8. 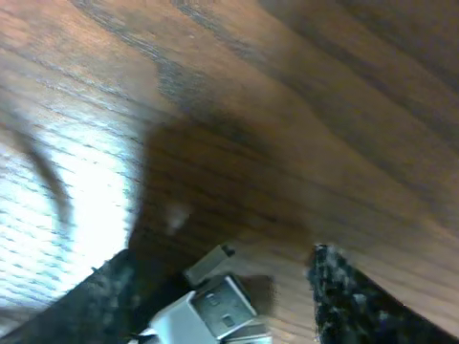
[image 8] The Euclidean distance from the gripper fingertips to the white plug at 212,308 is 1.1 centimetres.
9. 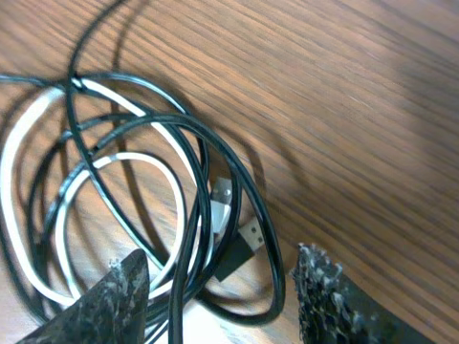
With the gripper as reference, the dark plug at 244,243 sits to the right.
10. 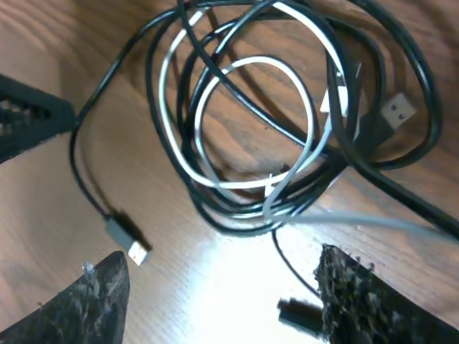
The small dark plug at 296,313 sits 10.1 centimetres from the gripper's fingertips.
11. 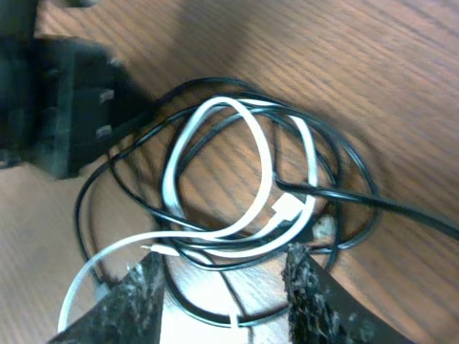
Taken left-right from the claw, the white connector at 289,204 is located 4.6 centimetres to the right.
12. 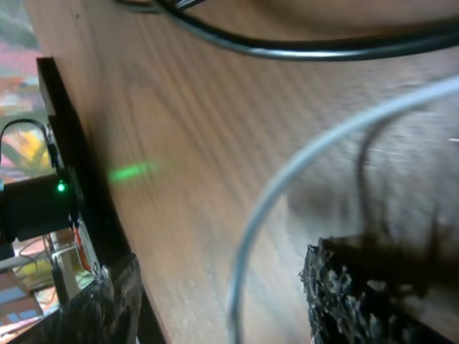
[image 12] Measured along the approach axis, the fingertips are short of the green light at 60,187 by 21.3 centimetres.
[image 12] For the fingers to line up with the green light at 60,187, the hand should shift 16.5 centimetres to the left.
